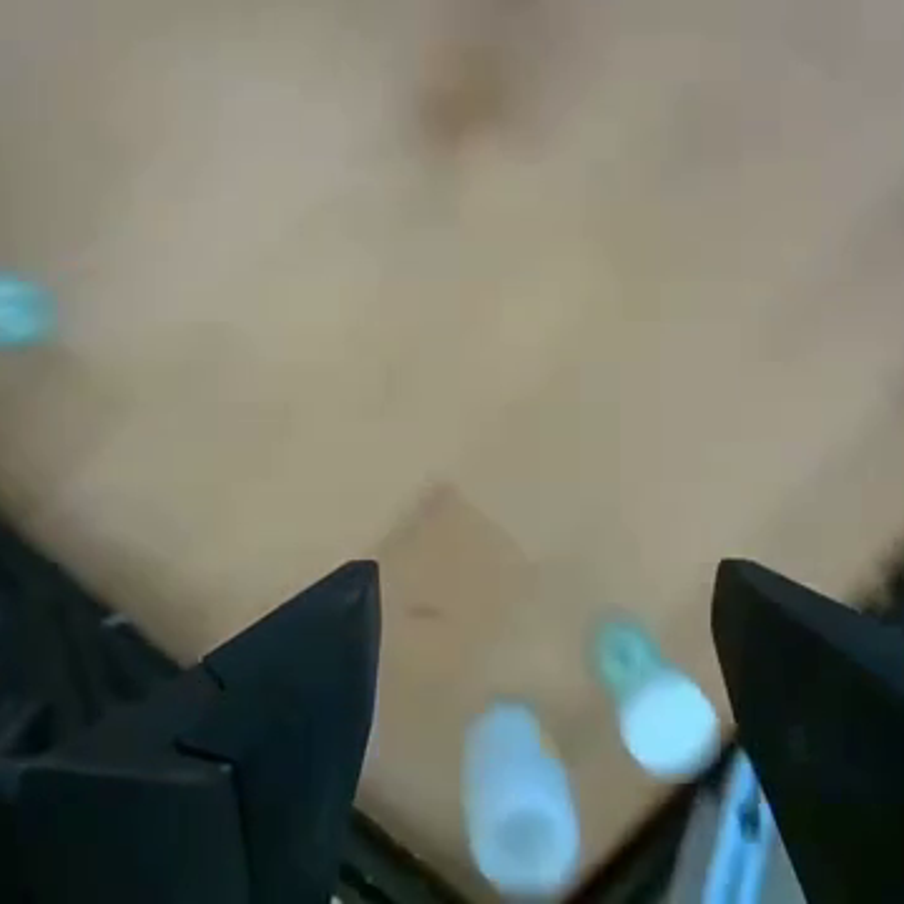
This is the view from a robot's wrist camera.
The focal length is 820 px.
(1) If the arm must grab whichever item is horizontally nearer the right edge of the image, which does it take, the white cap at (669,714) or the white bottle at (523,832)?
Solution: the white cap
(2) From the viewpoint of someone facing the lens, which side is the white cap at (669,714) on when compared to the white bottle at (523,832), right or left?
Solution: left
